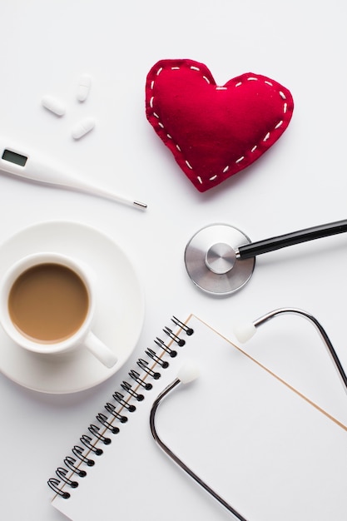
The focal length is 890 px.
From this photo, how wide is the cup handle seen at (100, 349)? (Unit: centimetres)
0.9 cm.
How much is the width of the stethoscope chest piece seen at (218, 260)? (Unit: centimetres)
4.6 cm.
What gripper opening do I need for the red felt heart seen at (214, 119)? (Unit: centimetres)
9.2 cm.
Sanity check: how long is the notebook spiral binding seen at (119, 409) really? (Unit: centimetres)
14.1 cm.
